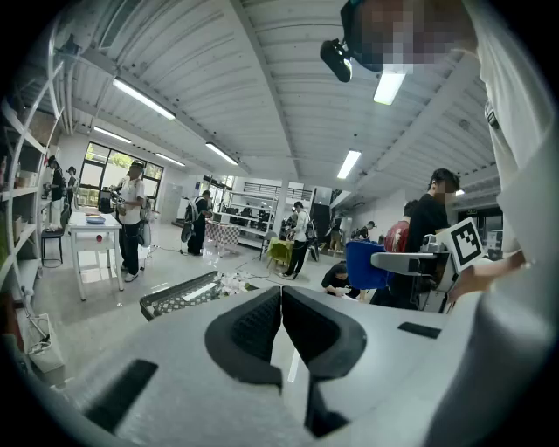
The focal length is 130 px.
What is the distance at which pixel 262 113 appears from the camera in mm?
1949

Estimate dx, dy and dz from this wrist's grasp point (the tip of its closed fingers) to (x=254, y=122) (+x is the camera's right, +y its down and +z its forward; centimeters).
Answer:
(-51.2, -203.6, 210.2)

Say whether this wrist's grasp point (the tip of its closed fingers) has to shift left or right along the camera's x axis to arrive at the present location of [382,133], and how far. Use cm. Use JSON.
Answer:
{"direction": "right", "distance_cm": 176.4}

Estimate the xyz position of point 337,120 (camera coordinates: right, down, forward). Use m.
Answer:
(0.952, -1.715, 1.765)

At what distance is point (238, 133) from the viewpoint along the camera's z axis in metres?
2.62

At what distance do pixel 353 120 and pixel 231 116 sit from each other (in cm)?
218.8

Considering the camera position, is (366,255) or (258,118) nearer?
(366,255)

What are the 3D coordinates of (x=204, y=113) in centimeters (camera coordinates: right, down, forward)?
(-148.4, -215.6, 194.9)

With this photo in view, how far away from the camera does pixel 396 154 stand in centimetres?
180.7

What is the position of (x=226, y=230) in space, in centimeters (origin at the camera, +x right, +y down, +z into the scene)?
(-132.1, 17.4, 312.4)

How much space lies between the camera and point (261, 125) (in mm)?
2272

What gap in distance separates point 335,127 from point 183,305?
299.1 centimetres

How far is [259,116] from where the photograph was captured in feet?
6.63

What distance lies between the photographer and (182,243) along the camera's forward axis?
3.29m

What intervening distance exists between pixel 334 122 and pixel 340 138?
45.3cm

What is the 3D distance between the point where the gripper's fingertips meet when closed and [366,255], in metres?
0.18

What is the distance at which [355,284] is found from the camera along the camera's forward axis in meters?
0.23

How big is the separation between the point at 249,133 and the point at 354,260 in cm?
326.1

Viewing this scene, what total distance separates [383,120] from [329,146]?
1.25m

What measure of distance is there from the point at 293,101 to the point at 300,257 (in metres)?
2.90

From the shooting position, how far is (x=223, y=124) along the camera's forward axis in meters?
2.30

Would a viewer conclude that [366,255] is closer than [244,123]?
Yes

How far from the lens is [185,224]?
262.0 centimetres
